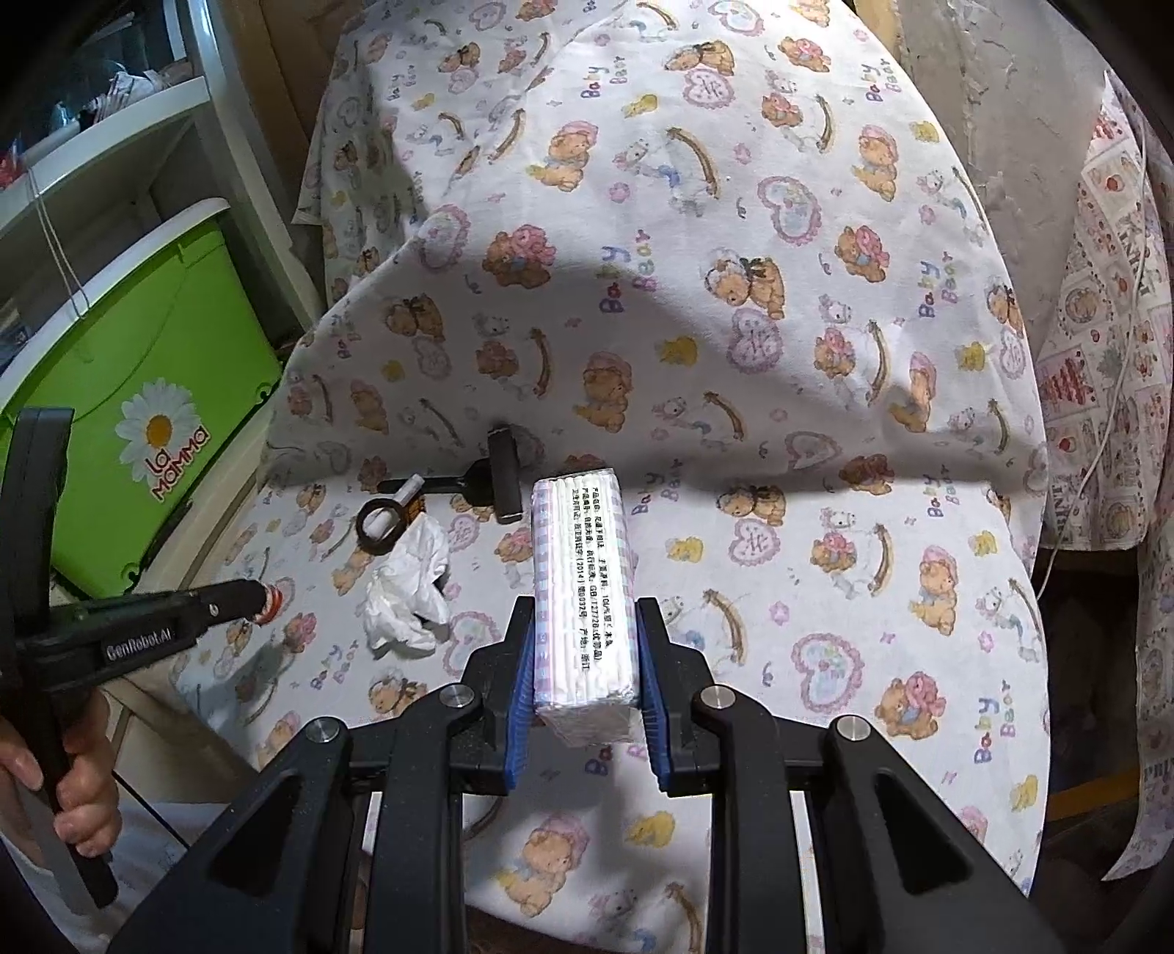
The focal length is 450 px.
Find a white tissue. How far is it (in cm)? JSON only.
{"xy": [585, 610], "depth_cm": 10.8}
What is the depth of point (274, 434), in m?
0.294
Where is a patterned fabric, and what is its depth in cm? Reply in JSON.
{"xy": [695, 243], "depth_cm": 16.7}
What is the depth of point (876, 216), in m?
0.161
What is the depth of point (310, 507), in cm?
32.4
